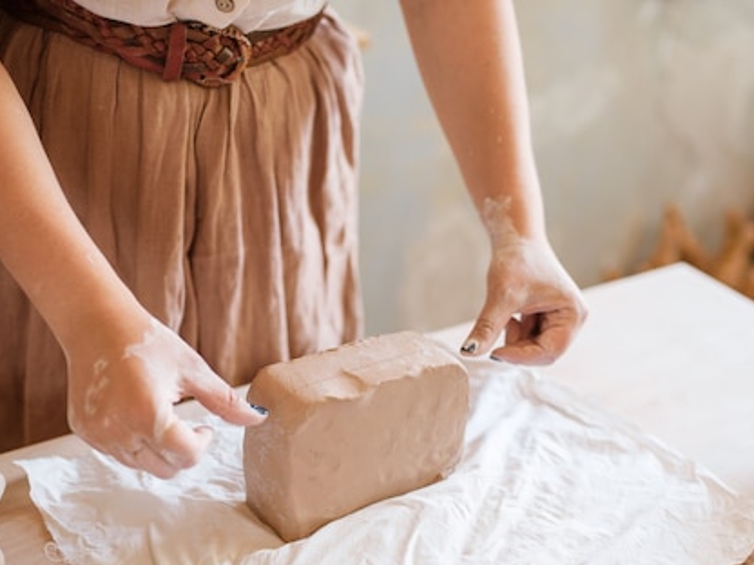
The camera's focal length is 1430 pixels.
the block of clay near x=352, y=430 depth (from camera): 1.023m
